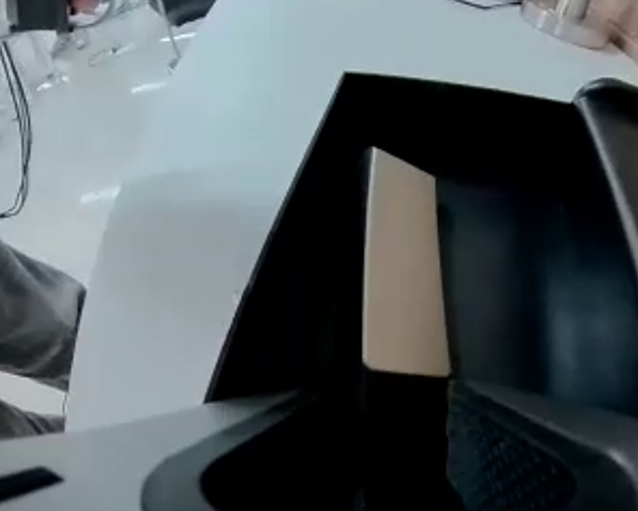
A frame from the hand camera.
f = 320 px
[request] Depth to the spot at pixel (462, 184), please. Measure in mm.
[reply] 178 mm
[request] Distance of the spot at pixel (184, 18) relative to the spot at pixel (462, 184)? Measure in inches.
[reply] 65.4 in
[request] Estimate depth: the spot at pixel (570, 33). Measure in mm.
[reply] 303 mm
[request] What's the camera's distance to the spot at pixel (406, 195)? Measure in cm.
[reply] 13.5 cm
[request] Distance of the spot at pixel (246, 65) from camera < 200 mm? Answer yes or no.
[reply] No
